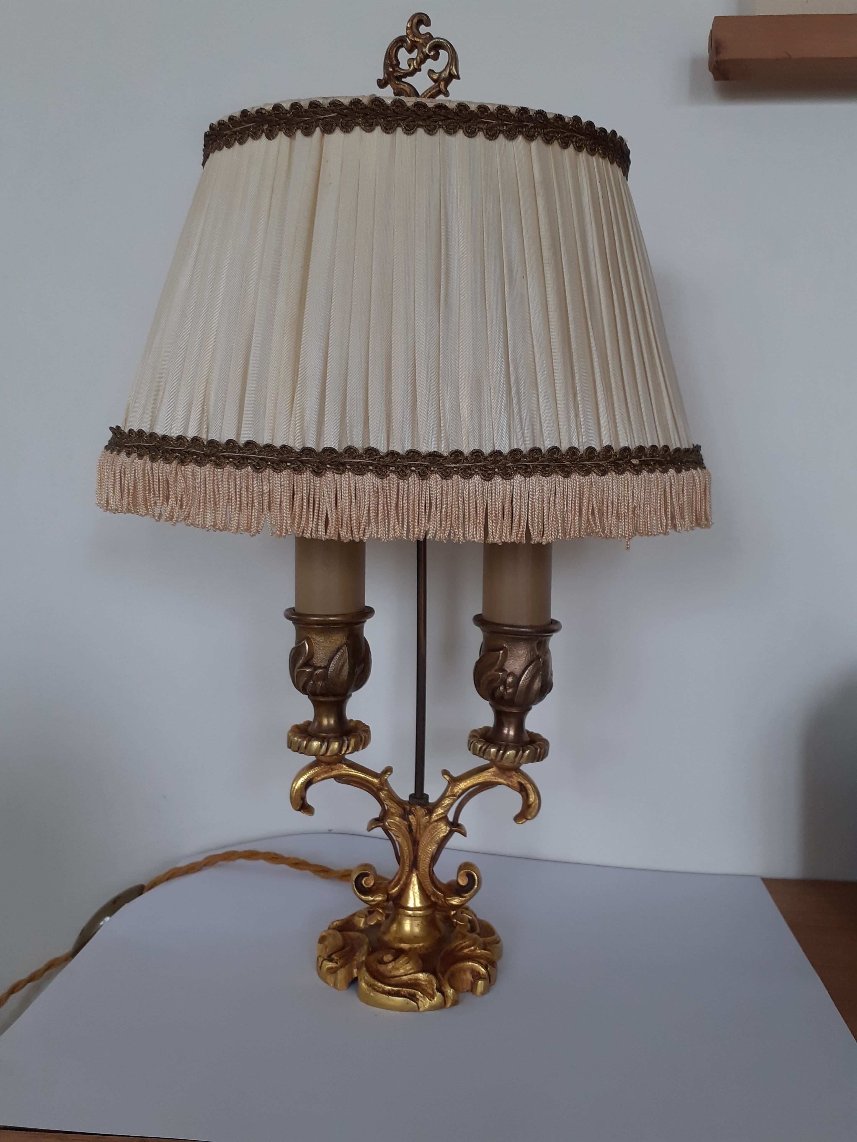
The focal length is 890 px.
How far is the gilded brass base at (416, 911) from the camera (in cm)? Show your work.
Edge pixels: (370, 607), (370, 1003)
Actual size ≈ 23.0 cm
Size in the image = 1003 − 607 = 396 px
Depth = focal length × actual size ÷ size in the image = 890 × 23.0 ÷ 396 = 51.7 cm
